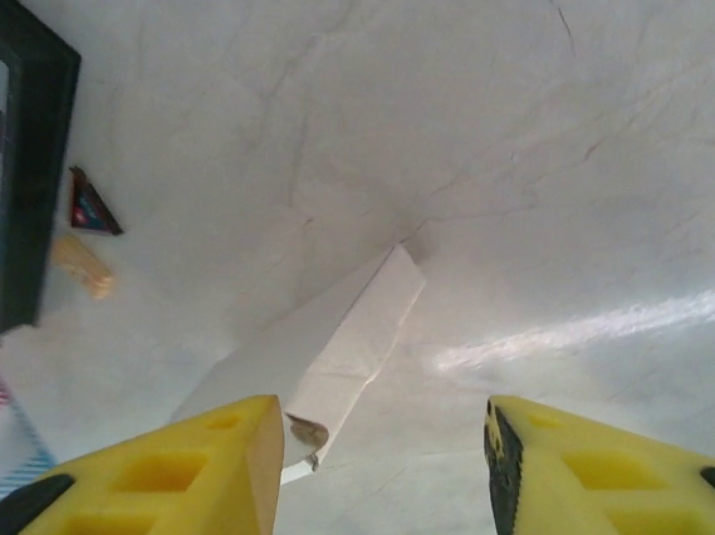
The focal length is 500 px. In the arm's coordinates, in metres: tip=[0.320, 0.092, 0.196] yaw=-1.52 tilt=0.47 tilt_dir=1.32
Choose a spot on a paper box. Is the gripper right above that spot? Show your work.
Paper box: pixel (331, 353)
Where the gripper would land: (540, 197)
Error right in the picture ~ -0.062 m
Error up in the picture ~ -0.047 m
Picture right, in the arm's axes = (cos(yaw), sin(yaw)) = (cos(-1.52), sin(-1.52)) = (0.051, -0.999)
Picture up, in the arm's axes = (-sin(yaw), cos(yaw)) = (0.999, 0.051)
Move = error right * picture right + error up * picture up = -0.062 * (0.051, -0.999) + (-0.047) * (0.999, 0.051) = (-0.050, 0.060) m
Target = tip + move = (0.320, 0.092) + (-0.050, 0.060) = (0.270, 0.152) m
Length of the move = sqrt((-0.050)**2 + 0.060**2) = 0.078 m
Lined up (within 0.02 m)? 0.078 >= 0.02, so no
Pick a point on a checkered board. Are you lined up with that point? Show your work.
Checkered board: pixel (10, 158)
Where the gripper would land: (540, 197)
Error right in the picture ~ -0.397 m
Error up in the picture ~ 0.004 m
Picture right, in the arm's axes = (cos(yaw), sin(yaw)) = (cos(-1.52), sin(-1.52)) = (0.051, -0.999)
Picture up, in the arm's axes = (-sin(yaw), cos(yaw)) = (0.999, 0.051)
Move = error right * picture right + error up * picture up = -0.397 * (0.051, -0.999) + 0.004 * (0.999, 0.051) = (-0.016, 0.397) m
Target = tip + move = (0.320, 0.092) + (-0.016, 0.397) = (0.304, 0.489) m
Length of the move = sqrt((-0.016)**2 + 0.397**2) = 0.397 m
Lined up (within 0.02 m)? 0.397 >= 0.02, so no
